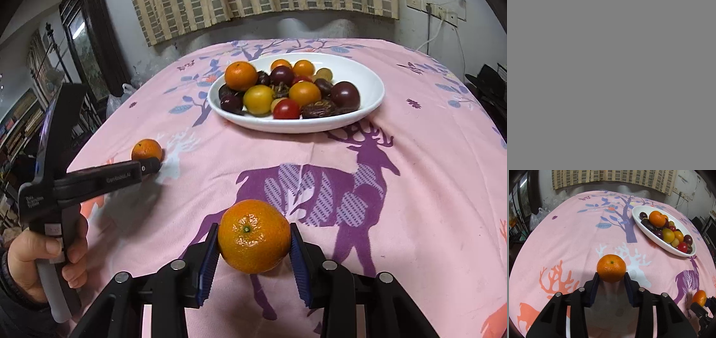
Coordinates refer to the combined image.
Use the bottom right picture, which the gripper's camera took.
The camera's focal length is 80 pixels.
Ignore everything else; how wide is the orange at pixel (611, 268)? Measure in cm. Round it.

4 centimetres.

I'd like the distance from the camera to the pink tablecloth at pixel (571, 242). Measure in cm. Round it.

16 centimetres.

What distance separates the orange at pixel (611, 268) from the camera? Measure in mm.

103 millimetres.

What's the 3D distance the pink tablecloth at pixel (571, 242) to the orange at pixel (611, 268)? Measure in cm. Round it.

11 centimetres.

